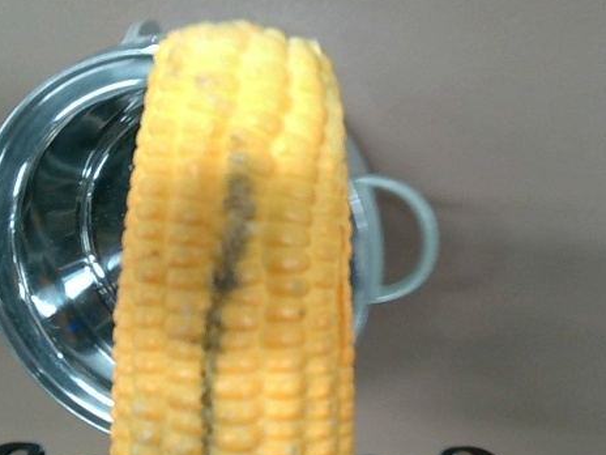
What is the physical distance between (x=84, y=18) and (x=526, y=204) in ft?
1.230

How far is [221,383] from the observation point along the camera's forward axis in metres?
0.087

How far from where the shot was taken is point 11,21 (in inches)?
16.20

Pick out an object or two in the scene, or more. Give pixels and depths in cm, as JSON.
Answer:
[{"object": "cob", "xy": [234, 296], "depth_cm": 8.9}]

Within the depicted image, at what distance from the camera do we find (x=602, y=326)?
15.47 inches

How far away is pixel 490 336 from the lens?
40.8cm

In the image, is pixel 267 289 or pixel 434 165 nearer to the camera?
pixel 267 289

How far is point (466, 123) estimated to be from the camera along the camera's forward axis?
0.378 m

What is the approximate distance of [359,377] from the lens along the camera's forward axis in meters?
0.430

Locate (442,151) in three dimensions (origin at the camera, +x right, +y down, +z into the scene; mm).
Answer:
(104, -57, 385)

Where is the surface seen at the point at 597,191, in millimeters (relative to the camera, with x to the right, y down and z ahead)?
(215, -26, 375)

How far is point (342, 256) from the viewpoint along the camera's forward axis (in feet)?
0.328

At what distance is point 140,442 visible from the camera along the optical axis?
0.088 meters

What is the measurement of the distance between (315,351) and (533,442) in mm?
410

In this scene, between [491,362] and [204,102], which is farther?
[491,362]

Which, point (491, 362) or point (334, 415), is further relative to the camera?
point (491, 362)

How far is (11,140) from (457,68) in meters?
0.303

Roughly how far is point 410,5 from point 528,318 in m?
0.253
